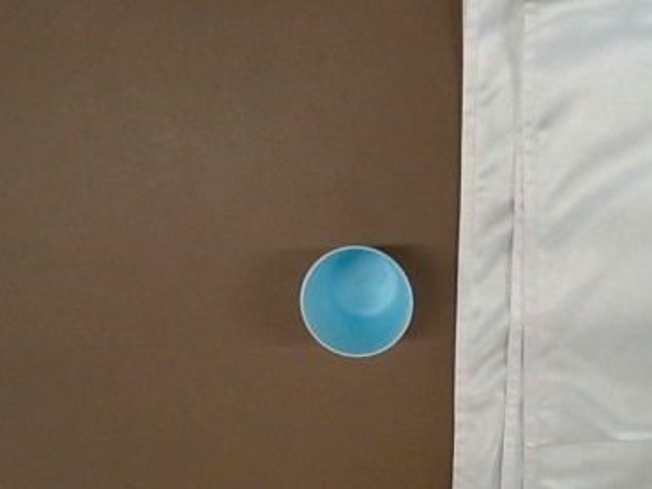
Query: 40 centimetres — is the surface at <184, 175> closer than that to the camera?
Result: Nope.
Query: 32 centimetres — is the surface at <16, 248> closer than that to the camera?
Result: Nope.
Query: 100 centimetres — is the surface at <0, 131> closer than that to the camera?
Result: Yep.
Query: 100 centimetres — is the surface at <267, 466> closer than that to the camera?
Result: Yep.
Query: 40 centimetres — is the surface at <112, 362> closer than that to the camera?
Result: Nope.
